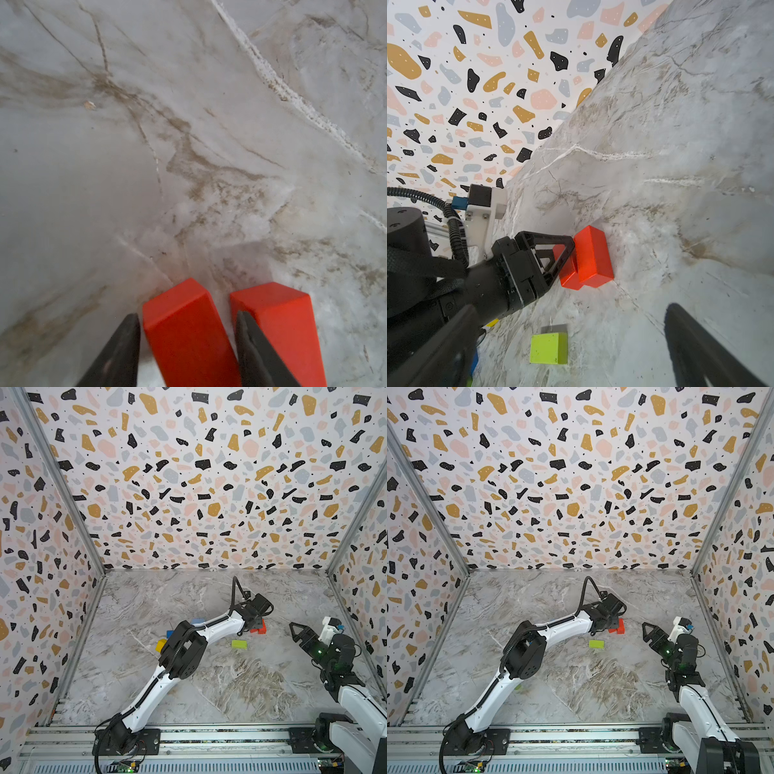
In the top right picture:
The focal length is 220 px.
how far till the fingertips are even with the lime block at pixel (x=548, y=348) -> approx. 4 in
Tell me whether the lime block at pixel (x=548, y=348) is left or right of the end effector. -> left
